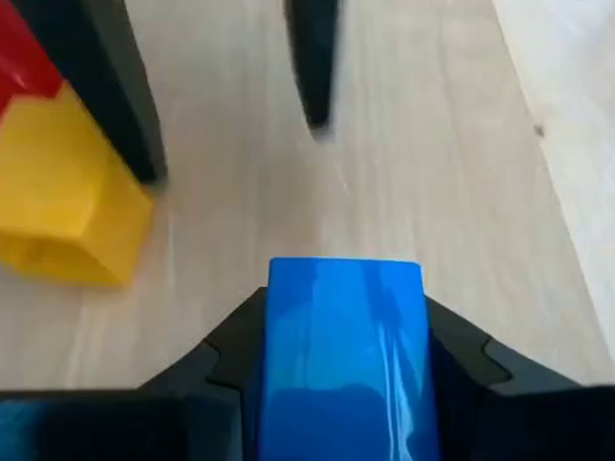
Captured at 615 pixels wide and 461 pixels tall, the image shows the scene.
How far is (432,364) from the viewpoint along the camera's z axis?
7.8 centimetres

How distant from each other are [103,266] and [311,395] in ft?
0.25

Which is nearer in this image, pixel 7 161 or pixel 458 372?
pixel 458 372

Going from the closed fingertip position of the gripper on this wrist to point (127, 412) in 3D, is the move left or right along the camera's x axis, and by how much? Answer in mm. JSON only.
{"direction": "left", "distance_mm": 22}

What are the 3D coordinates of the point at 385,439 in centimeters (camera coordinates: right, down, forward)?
(1.3, 3.5, 6.9)

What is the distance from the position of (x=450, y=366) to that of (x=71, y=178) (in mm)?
101

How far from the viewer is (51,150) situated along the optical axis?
0.11 meters

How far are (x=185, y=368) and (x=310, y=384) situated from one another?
2.2 centimetres

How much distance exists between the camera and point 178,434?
41 mm

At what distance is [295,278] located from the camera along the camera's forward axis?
82 mm

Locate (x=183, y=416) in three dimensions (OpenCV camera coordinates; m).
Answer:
(-0.013, 0.019, 0.042)

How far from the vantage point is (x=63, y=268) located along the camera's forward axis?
0.12m

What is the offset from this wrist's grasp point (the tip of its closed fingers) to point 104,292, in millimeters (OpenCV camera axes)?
(-69, 0, 17)

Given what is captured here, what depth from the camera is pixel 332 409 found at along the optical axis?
0.232ft

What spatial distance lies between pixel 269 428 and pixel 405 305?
3.4 centimetres

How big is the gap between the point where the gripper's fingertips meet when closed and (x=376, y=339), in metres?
0.03

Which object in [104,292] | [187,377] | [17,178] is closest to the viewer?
[187,377]

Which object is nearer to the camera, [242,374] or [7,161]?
[242,374]

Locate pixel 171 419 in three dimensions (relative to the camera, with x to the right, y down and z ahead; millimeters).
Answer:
(-13, 18, 39)

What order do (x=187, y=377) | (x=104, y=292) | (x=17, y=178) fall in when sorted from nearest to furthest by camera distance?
(x=187, y=377), (x=17, y=178), (x=104, y=292)

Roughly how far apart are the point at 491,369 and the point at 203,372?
0.146 ft

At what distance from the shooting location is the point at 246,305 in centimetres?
9.3

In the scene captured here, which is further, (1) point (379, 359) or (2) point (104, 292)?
(2) point (104, 292)

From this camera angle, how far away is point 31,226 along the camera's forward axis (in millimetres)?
101

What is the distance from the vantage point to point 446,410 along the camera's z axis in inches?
2.88
